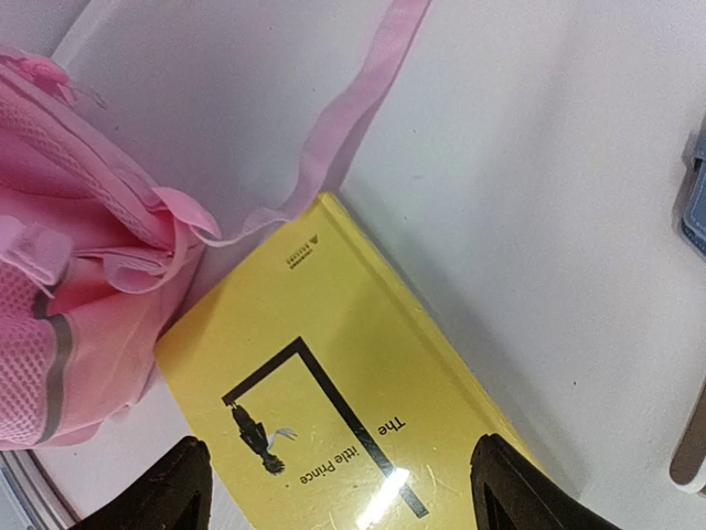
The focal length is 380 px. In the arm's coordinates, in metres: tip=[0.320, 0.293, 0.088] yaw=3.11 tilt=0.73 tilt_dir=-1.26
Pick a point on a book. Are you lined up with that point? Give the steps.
Book: at (342, 416)
Going straight down, the gripper lands at: (397, 412)
Error right in the picture ≈ -0.027 m
Error up in the picture ≈ -0.004 m
Picture right, in the arm's axes = (cos(yaw), sin(yaw)) = (cos(3.11), sin(3.11)) = (-1.000, 0.032)
Picture up, in the arm's axes = (-sin(yaw), cos(yaw)) = (-0.032, -1.000)
Move = error right × picture right + error up × picture up = -0.027 × (-1.000, 0.032) + (-0.004) × (-0.032, -1.000) = (0.027, 0.003) m
Target = tip + move = (0.320, 0.293) + (0.027, 0.003) = (0.347, 0.296) m
Distance to move = √(0.027² + 0.003²) = 0.027 m
Lined up (within 0.02 m)? 0.027 ≥ 0.02, so no
